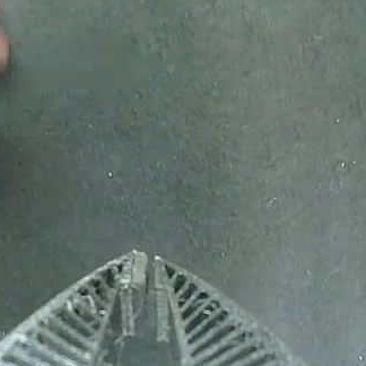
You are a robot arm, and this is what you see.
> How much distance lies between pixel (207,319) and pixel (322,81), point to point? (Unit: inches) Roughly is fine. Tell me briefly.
7 inches or so.
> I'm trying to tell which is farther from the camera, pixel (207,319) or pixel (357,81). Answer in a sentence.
My answer is pixel (357,81).
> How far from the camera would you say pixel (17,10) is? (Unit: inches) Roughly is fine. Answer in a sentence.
I'd estimate 9 inches.
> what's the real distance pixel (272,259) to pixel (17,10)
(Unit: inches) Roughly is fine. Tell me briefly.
approx 7 inches
